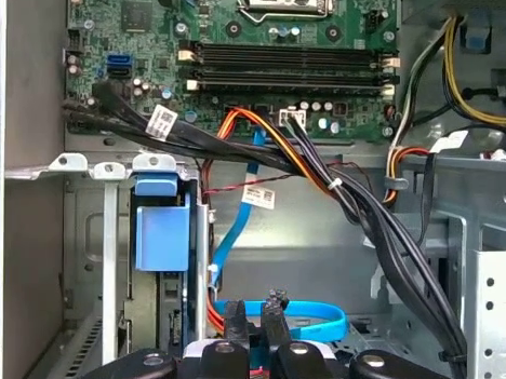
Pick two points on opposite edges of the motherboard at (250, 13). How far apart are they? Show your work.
Actual span ≈ 24.3 cm
Endpoints: (68, 12), (396, 14)
Apparent span = √((396 - 68)² + (14 - 12)²) = 328 px
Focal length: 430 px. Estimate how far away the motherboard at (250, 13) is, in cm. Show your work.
Distance = focal length × actual span / apparent span = 430 × 24.3 / 328 = 31.9 cm
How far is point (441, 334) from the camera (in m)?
0.21
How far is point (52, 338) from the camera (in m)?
0.28
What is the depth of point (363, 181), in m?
0.33
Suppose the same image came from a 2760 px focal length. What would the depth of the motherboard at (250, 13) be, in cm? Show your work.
Distance = focal length × actual span / apparent span = 2760 × 24.3 / 328 = 204.5 cm
